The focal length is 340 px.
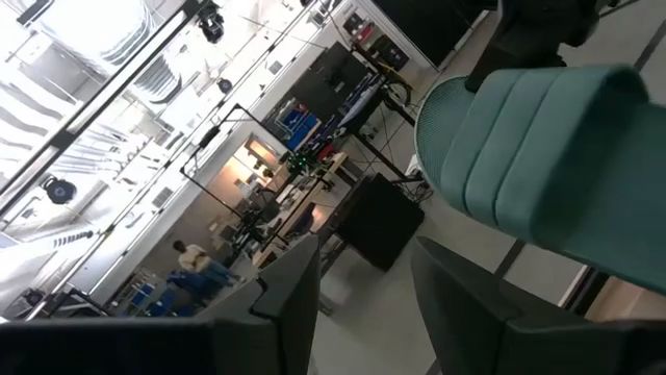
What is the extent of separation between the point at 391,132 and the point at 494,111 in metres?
3.957

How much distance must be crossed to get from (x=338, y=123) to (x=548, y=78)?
3.064m

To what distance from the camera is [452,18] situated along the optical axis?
16.374 ft

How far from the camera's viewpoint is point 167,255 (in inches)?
170.15

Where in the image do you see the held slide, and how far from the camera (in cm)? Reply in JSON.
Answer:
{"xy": [551, 156], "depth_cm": 17.0}

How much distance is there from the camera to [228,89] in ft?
14.232

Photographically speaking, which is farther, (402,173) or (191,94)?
(191,94)

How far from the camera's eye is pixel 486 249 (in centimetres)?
203.6

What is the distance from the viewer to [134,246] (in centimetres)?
422.4

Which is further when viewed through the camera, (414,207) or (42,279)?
(42,279)

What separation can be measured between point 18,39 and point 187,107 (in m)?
2.009

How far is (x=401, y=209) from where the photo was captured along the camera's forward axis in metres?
2.731

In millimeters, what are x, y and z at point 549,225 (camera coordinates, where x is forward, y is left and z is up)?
(177, -113, -18)

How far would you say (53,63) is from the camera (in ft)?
8.289

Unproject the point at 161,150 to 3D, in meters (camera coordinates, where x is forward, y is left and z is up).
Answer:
(4.230, 2.198, 0.505)

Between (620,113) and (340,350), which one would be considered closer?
(620,113)

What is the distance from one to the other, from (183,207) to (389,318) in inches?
123.97

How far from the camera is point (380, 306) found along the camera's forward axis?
97.72 inches
